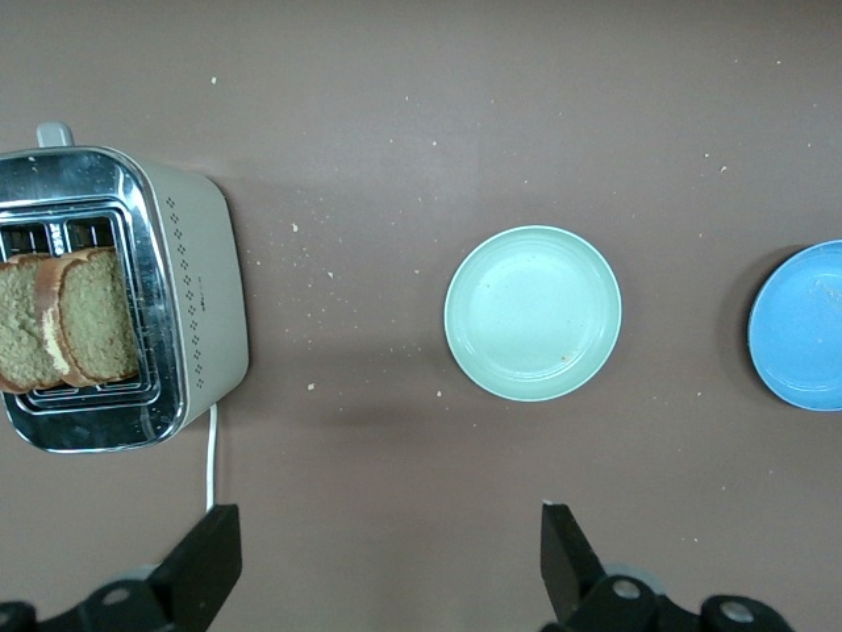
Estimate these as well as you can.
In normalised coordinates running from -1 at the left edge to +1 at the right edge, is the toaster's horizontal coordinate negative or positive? negative
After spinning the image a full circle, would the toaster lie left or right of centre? left
